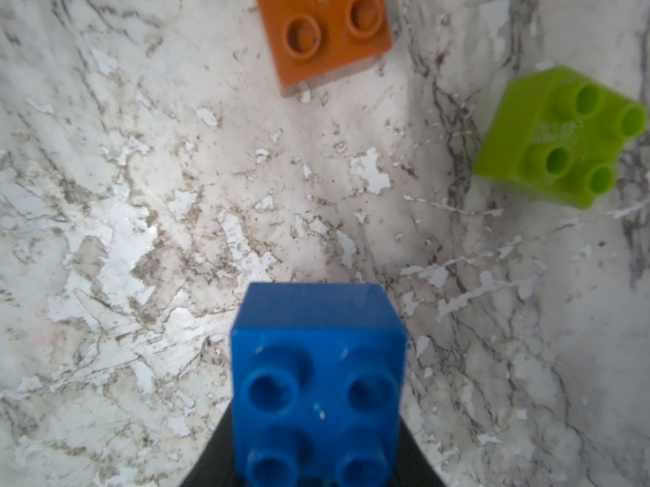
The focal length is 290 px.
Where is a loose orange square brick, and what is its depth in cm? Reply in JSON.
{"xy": [326, 27], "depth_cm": 7.3}
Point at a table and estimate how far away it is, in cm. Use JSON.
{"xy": [114, 243], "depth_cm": 10.3}
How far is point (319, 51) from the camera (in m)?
0.075
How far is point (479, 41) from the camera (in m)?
0.095
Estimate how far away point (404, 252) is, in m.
0.111
